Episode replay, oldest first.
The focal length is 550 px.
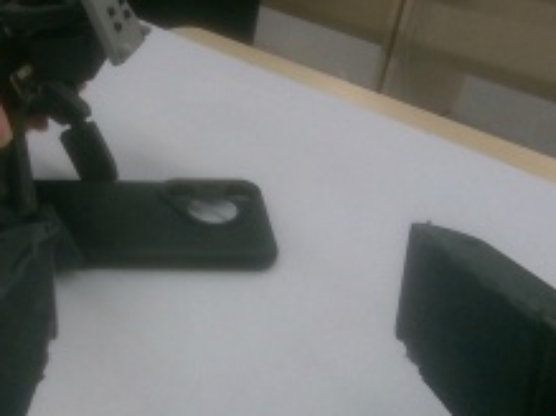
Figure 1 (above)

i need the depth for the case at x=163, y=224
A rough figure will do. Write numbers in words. Three hundred six millimetres
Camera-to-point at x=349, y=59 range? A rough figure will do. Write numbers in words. One thousand nine hundred twenty-four millimetres
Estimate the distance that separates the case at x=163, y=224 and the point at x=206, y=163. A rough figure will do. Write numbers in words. Ninety-six millimetres
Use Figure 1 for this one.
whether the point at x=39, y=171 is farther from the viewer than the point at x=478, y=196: No
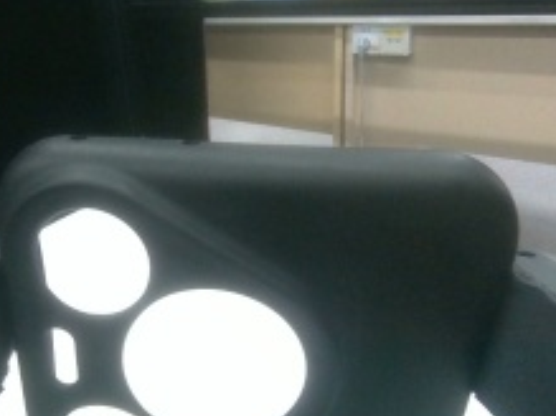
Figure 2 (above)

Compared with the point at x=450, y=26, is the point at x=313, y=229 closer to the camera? Yes
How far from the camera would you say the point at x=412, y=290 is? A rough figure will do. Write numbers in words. Eighty-four millimetres
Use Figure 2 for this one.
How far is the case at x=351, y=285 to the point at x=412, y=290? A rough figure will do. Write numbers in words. Nine millimetres
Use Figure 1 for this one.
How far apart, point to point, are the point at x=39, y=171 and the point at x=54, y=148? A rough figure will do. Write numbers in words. Thirty-four millimetres
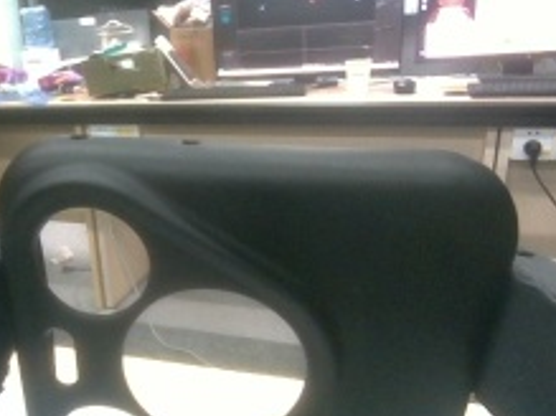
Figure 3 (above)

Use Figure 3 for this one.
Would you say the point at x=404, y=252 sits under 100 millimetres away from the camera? Yes
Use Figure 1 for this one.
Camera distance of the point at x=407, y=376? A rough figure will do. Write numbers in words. Two hundred fifty-three millimetres
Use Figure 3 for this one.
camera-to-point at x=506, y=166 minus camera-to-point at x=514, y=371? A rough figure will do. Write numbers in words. One thousand four hundred thirty-one millimetres
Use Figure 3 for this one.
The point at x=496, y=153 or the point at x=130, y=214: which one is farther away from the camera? The point at x=496, y=153
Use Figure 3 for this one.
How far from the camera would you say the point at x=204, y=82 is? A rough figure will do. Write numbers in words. One thousand eight hundred forty-six millimetres
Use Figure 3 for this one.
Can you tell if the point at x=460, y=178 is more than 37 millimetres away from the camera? Yes
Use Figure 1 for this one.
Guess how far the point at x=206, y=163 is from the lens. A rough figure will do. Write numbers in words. Three hundred ninety-two millimetres
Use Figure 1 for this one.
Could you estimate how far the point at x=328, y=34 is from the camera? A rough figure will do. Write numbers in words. One thousand nine hundred twenty-five millimetres
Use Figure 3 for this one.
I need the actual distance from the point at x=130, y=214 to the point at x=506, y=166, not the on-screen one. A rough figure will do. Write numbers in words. One thousand five hundred sixty-two millimetres
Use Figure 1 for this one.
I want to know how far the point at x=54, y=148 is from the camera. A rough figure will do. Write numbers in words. Three hundred seventy-nine millimetres
